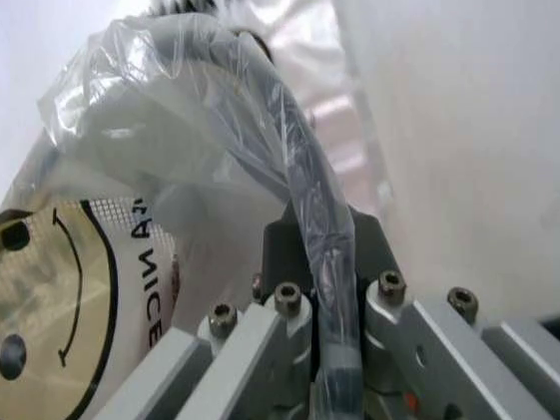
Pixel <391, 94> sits 0.387 metres from the camera.
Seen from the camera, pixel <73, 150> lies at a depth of 0.161 metres.
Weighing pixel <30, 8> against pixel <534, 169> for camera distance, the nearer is pixel <534, 169>.
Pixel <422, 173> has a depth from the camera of 0.400 metres.
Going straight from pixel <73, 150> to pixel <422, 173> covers 0.369 metres.
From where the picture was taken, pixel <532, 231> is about 0.390 metres away.
